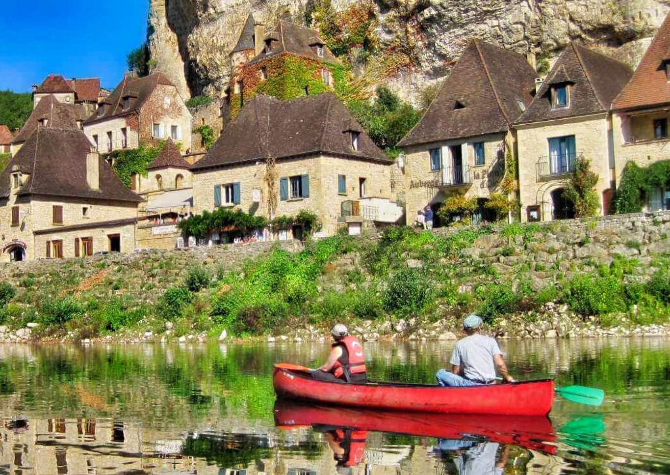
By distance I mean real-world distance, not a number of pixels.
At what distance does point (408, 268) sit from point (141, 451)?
22504 mm

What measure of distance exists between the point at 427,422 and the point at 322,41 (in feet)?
174

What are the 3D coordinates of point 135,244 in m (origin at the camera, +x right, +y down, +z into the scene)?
(-10.43, 0.39, 50.69)

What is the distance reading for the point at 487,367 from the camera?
16.0 metres

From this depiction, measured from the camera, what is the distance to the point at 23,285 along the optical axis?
149 feet

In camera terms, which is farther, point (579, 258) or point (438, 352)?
point (579, 258)

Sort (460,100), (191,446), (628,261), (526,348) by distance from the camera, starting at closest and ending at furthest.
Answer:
(191,446) < (526,348) < (628,261) < (460,100)

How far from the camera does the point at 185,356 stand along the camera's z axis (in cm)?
2981

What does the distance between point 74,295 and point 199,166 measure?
35.1 feet

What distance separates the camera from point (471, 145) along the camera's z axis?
43.8 m

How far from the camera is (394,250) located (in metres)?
37.2

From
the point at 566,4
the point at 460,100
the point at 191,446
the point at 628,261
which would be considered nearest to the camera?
the point at 191,446

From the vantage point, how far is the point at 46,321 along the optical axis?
132 ft

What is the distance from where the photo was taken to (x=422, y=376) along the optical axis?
68.1 feet

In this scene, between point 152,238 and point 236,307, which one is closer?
point 236,307

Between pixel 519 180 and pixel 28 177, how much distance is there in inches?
1144

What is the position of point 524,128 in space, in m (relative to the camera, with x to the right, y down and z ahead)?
(8.18, -4.70, 41.78)

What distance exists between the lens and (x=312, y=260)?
1543 inches

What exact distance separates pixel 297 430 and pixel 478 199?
28.6 metres

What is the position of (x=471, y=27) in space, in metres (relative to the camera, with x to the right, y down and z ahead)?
(8.62, -13.21, 61.09)

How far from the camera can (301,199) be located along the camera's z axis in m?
47.1

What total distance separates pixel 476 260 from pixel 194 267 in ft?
41.8

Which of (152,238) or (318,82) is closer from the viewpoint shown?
(152,238)
